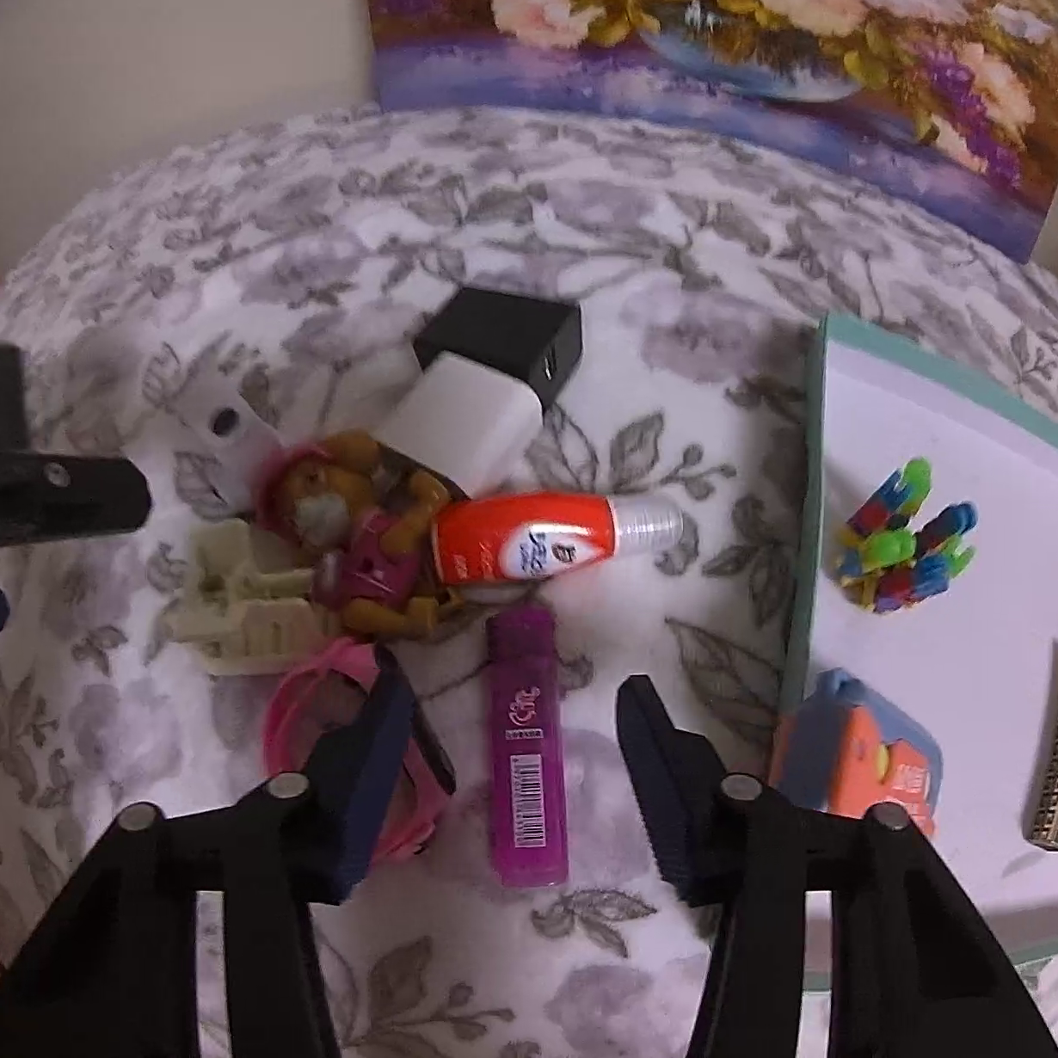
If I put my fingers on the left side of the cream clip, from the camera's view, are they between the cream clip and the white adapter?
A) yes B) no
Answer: B
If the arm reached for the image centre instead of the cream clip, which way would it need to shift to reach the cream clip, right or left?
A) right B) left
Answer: B
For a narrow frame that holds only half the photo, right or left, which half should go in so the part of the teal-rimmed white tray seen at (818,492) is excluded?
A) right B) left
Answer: B
